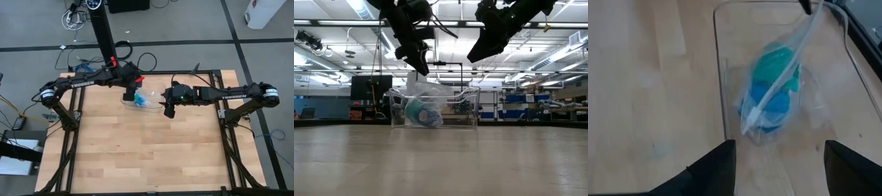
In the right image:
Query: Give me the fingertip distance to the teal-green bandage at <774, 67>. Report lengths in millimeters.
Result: Around 185 millimeters
